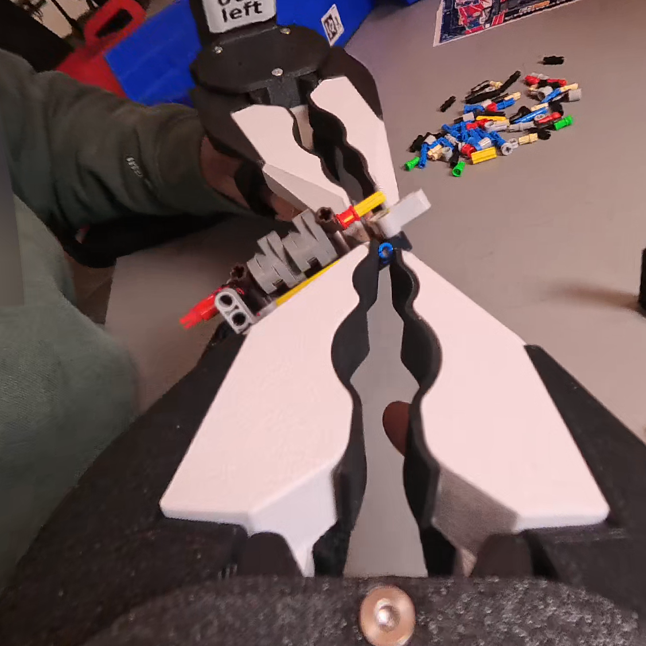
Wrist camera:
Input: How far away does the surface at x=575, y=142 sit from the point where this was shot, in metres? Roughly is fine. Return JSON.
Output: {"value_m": 0.27}
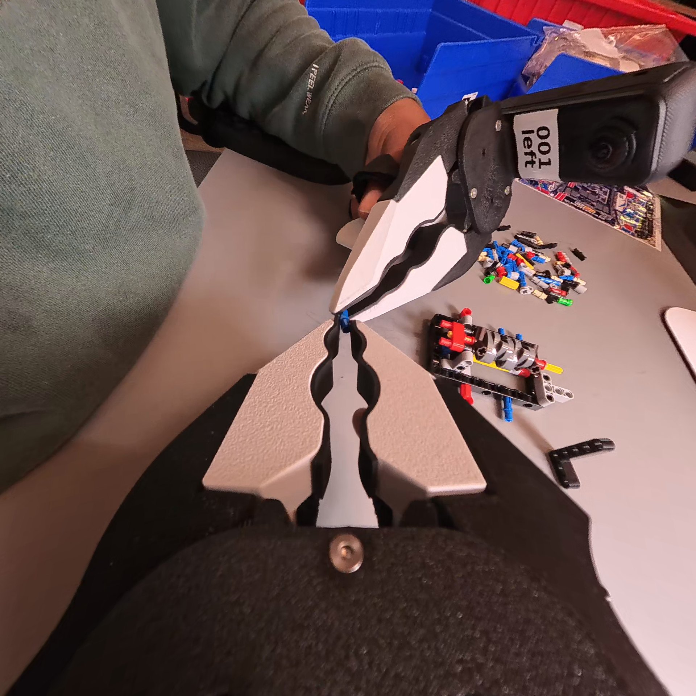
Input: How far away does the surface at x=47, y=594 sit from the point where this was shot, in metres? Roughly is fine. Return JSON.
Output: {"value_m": 0.12}
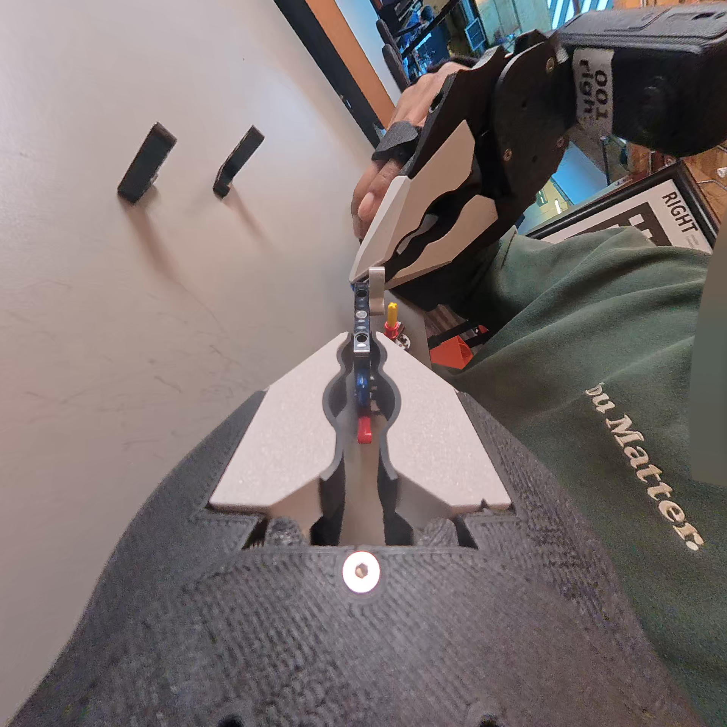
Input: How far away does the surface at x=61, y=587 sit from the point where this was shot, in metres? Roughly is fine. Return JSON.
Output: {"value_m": 0.08}
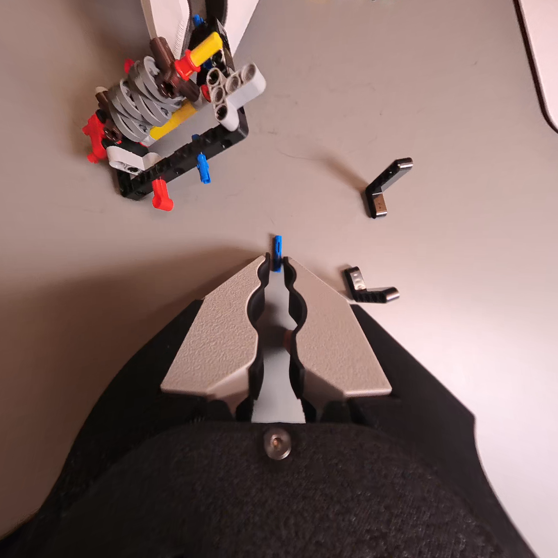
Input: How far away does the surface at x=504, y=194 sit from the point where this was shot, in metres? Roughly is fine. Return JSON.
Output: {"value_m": 0.18}
